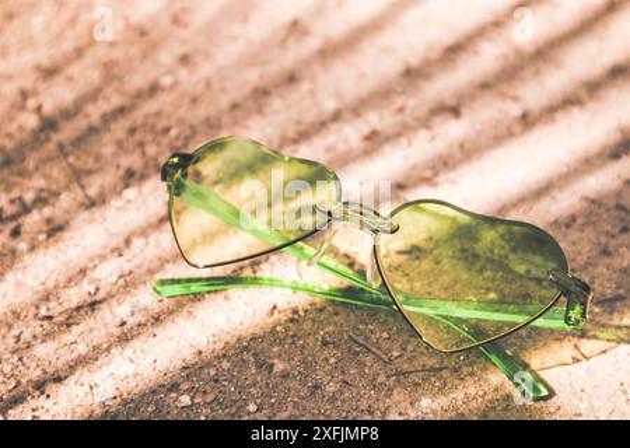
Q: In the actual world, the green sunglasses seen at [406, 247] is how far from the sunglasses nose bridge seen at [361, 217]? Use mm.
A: 21 mm.
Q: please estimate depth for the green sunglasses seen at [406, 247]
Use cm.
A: 33.2 cm.
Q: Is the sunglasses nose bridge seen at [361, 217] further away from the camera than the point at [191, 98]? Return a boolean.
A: False
